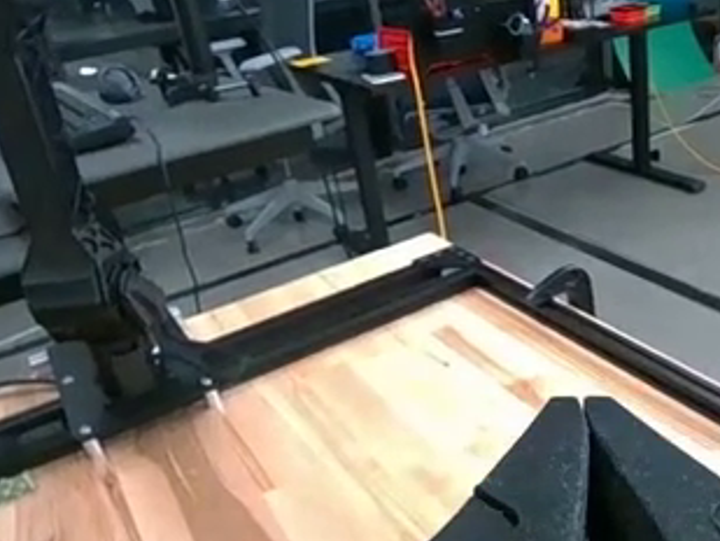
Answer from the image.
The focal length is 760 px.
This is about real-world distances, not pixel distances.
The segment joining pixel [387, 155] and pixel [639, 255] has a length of 142 cm.
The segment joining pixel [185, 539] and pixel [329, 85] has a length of 279 cm.
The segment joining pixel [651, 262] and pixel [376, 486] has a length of 255 cm.
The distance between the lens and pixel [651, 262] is 287 cm.
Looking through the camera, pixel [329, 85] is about 321 cm away.
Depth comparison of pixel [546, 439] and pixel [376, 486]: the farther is pixel [376, 486].
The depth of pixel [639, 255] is 295 cm.
